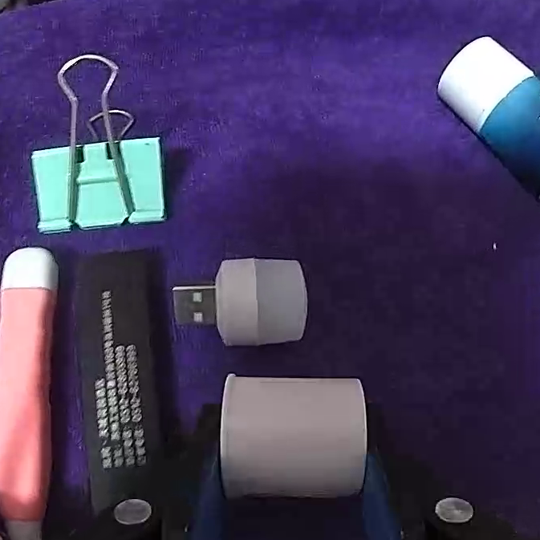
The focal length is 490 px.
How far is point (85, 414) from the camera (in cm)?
11.5
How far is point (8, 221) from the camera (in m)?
0.143
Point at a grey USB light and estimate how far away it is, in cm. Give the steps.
Pixel: (255, 302)
Edge pixels: (173, 302), (306, 302)
Span in pixels = 306 − 173 = 133 px
True span ≈ 3.5 cm
Depth = focal length × true span ÷ span in pixels = 490 × 3.5 ÷ 133 = 12.9 cm
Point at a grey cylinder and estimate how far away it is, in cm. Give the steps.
Pixel: (293, 438)
Edge pixels: (219, 437), (367, 437)
Span in pixels = 367 − 219 = 148 px
True span ≈ 3.1 cm
Depth = focal length × true span ÷ span in pixels = 490 × 3.1 ÷ 148 = 10.3 cm
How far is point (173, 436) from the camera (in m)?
0.123
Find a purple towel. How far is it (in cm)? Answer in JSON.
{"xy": [339, 185], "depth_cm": 16.8}
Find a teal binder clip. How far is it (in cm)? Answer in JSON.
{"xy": [99, 193], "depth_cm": 14.2}
